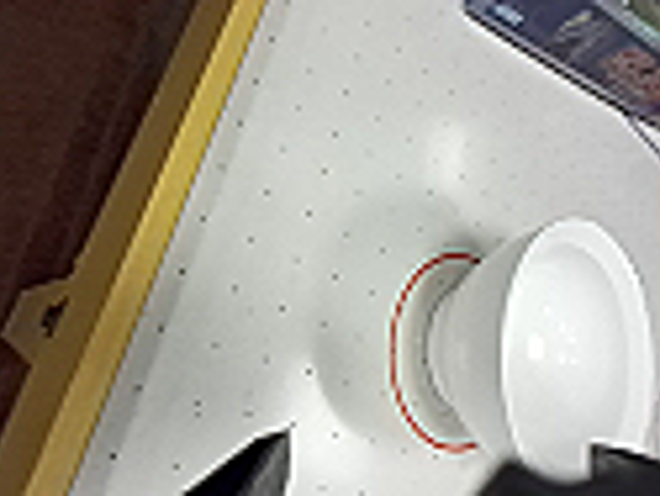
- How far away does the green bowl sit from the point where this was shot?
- not in frame
